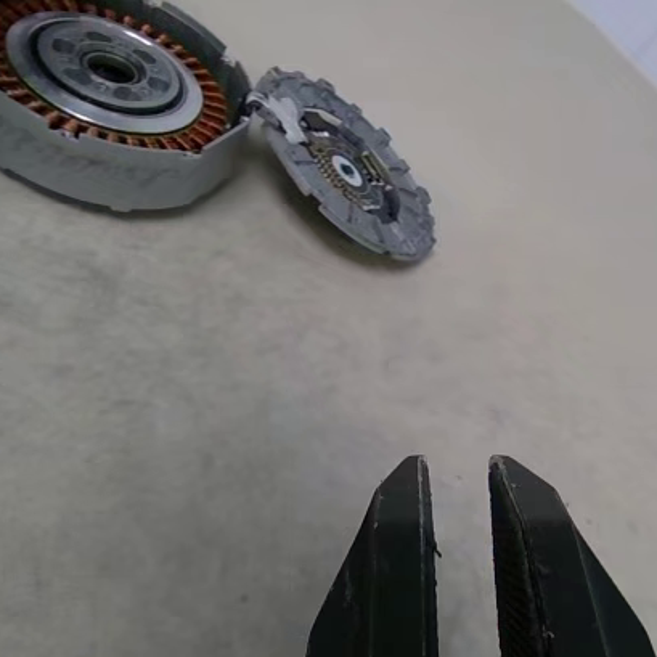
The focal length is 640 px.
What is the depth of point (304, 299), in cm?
20.3
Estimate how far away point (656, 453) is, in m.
0.247
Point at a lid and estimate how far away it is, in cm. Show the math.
Position in the image: (341, 161)
Opposite edges: (265, 77), (429, 253)
Size in the image = √((429 - 265)² + (253 - 77)²) = 241 px
Actual size ≈ 8.4 cm
Depth = focal length · actual size / size in the image = 640 · 8.4 / 241 = 22.3 cm
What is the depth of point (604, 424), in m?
0.240
